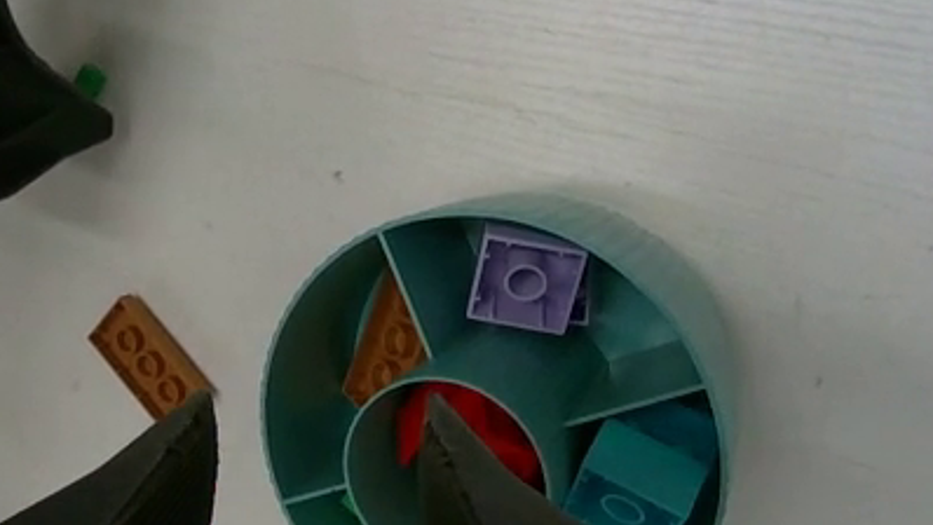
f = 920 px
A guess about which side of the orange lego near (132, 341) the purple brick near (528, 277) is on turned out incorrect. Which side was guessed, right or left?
Left.
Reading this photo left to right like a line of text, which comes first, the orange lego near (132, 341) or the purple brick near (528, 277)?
The orange lego.
